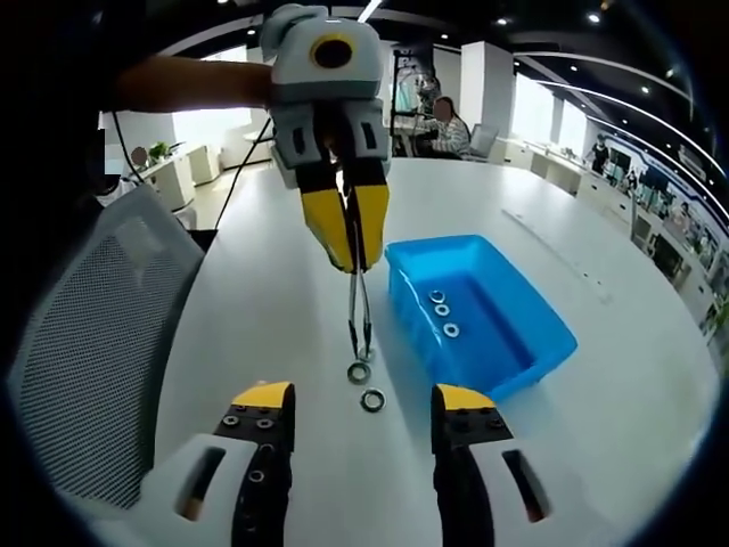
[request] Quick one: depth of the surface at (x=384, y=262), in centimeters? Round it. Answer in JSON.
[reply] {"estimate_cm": 30}
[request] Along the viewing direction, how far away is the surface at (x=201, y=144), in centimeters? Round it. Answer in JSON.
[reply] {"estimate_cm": 291}
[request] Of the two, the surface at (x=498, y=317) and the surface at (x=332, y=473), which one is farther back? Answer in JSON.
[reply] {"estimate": "surface at (x=498, y=317)"}
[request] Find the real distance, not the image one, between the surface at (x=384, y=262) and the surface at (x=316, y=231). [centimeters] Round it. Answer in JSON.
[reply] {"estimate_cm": 18}
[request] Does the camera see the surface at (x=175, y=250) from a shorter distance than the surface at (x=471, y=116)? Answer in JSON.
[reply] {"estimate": true}
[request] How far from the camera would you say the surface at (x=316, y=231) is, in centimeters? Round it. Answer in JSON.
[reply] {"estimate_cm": 13}
